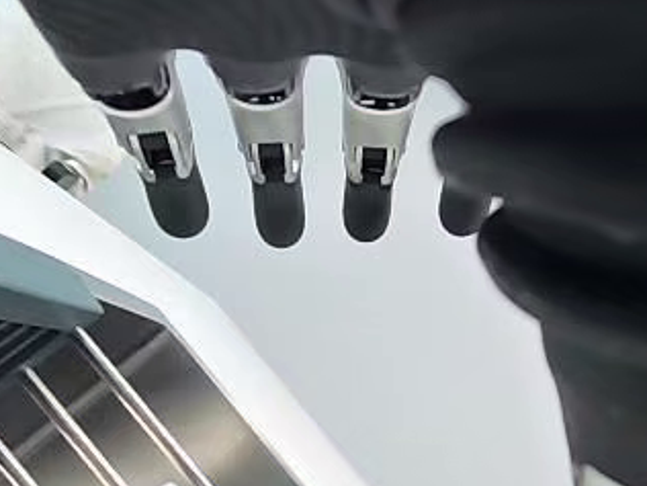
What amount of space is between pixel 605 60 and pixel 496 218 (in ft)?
0.084

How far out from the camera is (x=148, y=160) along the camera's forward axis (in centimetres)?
16.4

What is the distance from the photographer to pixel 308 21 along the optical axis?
84 mm

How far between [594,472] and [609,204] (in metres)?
0.039

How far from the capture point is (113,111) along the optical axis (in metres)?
0.143

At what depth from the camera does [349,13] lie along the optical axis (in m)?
0.077

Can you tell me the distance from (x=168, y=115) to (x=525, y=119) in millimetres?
104

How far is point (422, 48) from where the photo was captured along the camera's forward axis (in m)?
0.068

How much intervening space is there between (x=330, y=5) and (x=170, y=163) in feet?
0.312

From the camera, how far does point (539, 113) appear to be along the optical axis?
0.192ft

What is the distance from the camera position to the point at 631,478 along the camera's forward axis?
7.1 cm

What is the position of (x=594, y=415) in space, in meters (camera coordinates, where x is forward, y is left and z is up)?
(0.071, -0.033, -0.021)

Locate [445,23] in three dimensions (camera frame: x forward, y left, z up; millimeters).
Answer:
(62, -12, 22)

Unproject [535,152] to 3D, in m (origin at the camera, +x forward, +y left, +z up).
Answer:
(0.059, -0.021, 0.009)

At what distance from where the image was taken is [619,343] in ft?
0.204

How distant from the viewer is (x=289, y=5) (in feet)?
0.265

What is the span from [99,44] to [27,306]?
0.521 feet
